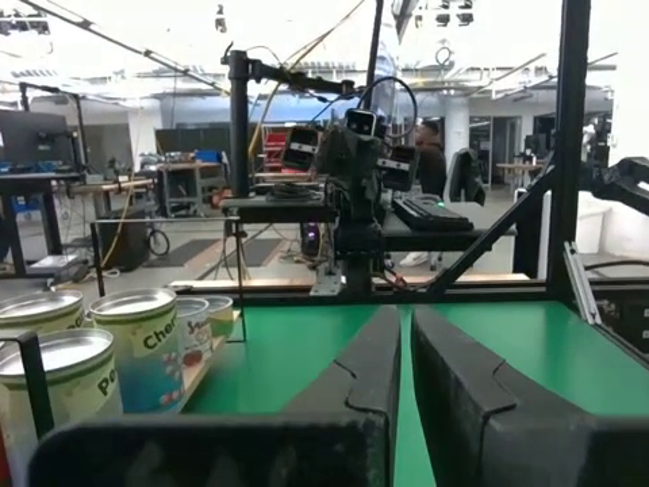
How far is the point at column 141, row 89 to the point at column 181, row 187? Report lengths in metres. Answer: I get 1.147m.
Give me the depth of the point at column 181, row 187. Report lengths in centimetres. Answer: It's about 544.7cm away.
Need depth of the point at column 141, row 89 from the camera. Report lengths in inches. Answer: 199.5in.
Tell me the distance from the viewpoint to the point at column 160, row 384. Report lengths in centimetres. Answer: Roughly 39.0cm.
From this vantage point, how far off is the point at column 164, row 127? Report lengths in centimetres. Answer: It's about 528.4cm away.
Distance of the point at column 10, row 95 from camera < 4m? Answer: nope
